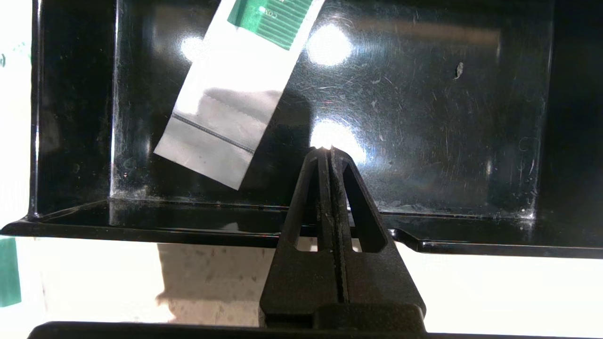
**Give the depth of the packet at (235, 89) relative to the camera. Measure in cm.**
14 centimetres or so.

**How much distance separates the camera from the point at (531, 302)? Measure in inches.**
6 inches from the camera.

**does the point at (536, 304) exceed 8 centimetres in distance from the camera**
yes

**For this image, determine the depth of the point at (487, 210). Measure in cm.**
15 centimetres from the camera.

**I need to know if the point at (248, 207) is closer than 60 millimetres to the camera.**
no

